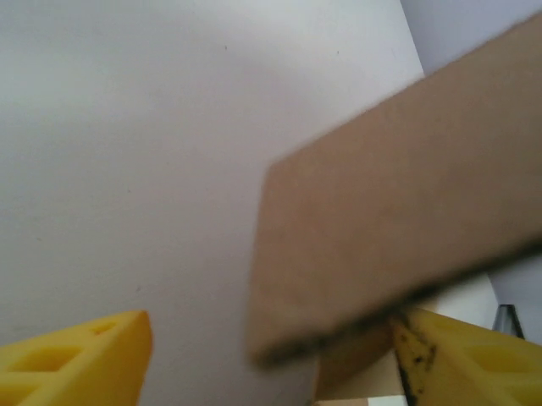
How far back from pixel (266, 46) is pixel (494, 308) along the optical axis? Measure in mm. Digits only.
345
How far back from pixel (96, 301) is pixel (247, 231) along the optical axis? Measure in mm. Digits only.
67
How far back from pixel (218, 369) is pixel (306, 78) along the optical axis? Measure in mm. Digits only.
127
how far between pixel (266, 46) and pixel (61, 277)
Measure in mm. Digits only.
209
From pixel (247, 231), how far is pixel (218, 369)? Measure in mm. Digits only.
73
